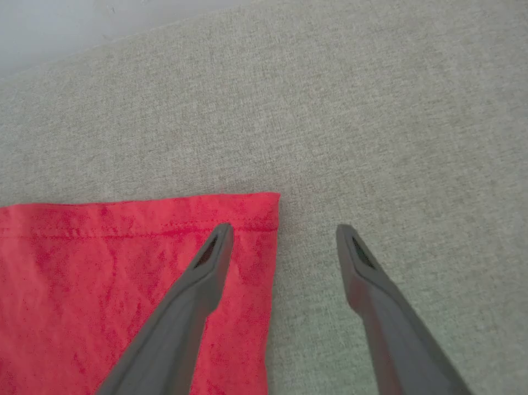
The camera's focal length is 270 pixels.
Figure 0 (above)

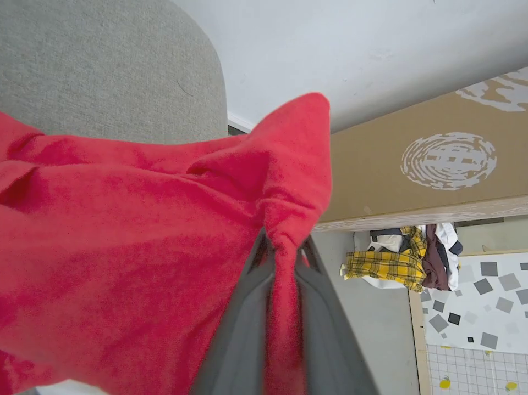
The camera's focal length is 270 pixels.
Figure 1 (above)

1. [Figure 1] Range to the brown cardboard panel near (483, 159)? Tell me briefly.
The camera is 19.2 inches from the brown cardboard panel near (483, 159).
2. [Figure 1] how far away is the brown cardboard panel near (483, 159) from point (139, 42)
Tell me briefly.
Straight line: 23.4 inches.
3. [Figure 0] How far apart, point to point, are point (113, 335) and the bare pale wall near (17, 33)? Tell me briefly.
Just about 13.2 inches.
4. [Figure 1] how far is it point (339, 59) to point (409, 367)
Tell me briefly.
Around 69.5 inches, point to point.
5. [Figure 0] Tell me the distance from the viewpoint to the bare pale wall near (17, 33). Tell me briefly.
Roughly 11.2 inches from the viewpoint.
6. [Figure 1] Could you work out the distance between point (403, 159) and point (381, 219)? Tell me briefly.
Best guess: 6.3 inches.
